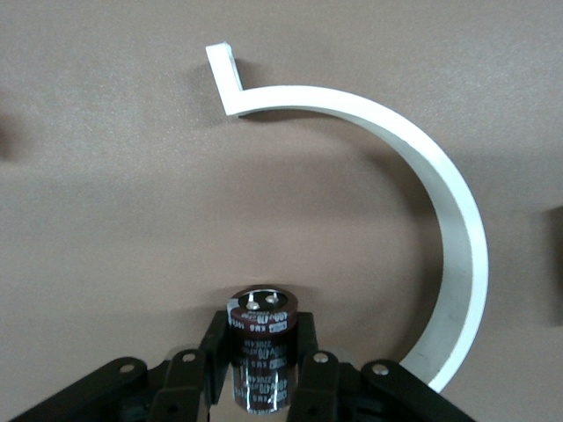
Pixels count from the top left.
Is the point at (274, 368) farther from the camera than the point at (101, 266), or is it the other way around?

the point at (101, 266)

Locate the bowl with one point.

no bowl in view

